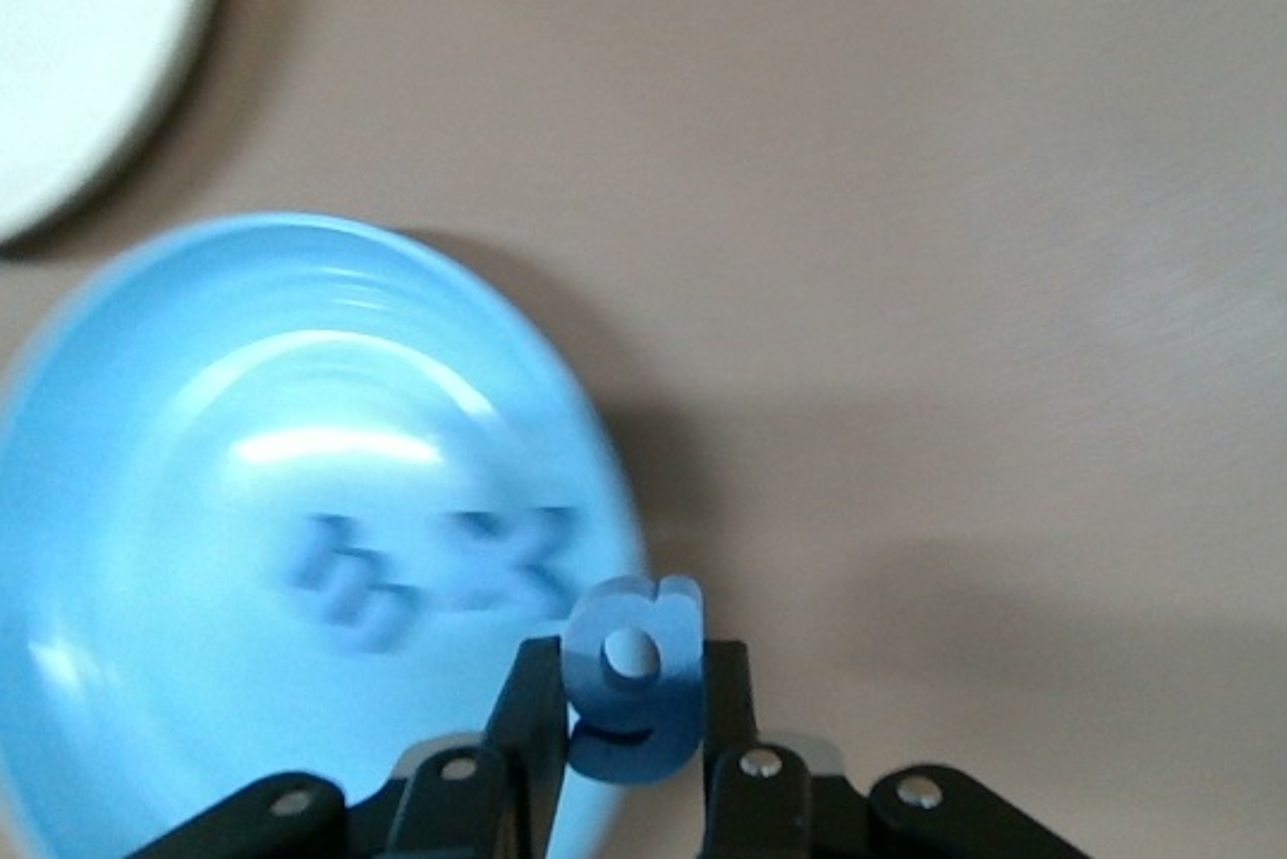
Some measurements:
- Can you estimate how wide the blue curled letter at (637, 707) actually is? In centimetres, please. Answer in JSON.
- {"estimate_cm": 2.1}
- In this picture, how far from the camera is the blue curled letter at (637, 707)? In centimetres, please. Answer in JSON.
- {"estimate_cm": 13.6}
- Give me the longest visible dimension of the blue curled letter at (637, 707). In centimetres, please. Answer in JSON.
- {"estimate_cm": 3.0}
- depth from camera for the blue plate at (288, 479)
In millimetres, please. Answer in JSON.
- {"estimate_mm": 247}
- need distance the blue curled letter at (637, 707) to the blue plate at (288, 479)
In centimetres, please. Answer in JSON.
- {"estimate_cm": 15.0}
